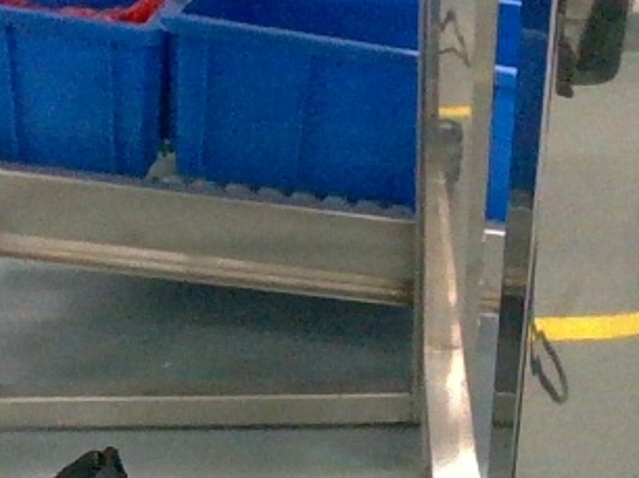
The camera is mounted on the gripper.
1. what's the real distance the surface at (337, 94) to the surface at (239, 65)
101 mm
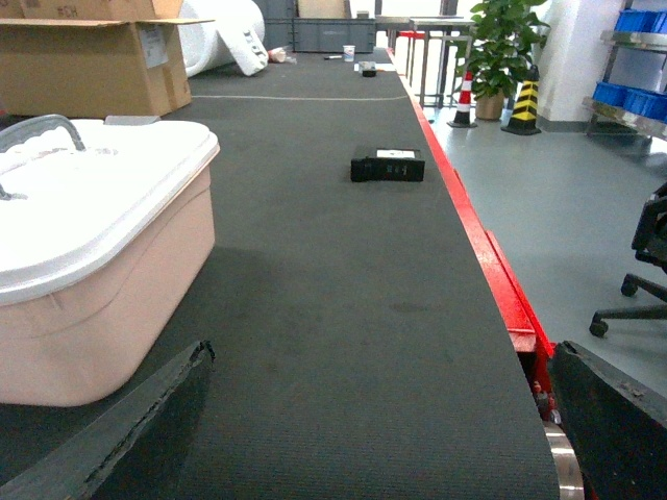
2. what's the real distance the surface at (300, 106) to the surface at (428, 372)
1163 mm
